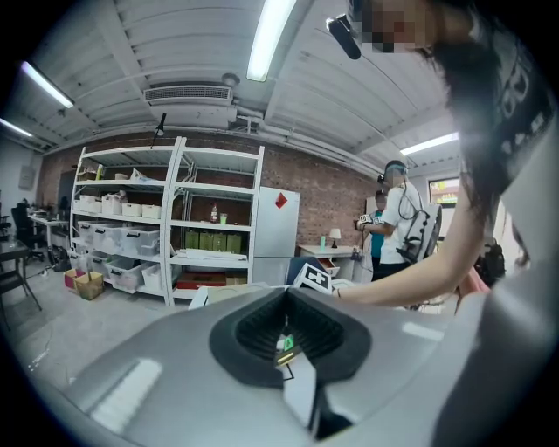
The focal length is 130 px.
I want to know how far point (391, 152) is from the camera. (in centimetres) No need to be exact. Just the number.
220

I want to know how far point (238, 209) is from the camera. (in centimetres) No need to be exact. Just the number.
202

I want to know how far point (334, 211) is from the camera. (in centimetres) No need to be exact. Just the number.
263

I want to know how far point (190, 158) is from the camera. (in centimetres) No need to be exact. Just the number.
144

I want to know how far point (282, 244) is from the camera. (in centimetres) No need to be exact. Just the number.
162

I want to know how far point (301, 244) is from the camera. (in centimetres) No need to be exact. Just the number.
244

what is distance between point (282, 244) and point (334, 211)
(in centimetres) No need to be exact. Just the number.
158

